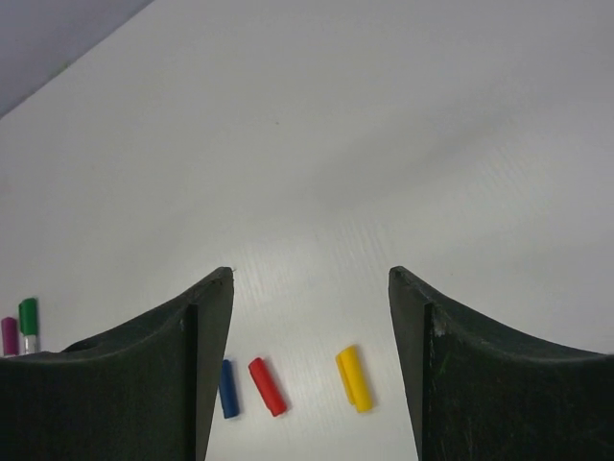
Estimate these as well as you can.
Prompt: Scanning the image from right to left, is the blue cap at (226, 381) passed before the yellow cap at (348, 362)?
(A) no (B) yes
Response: A

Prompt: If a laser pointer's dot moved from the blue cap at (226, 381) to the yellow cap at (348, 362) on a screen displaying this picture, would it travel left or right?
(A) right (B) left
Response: A

